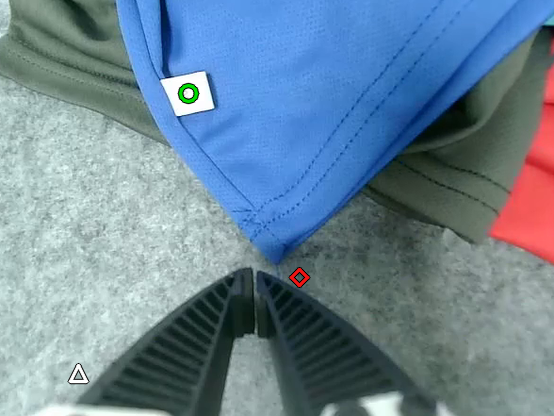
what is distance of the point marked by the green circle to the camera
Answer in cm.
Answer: 14.2 centimetres.
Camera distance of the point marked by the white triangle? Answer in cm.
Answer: 16.9 centimetres.
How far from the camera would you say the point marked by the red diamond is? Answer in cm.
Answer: 16.3 centimetres.
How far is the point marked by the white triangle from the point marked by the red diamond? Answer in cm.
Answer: 9.5 centimetres.
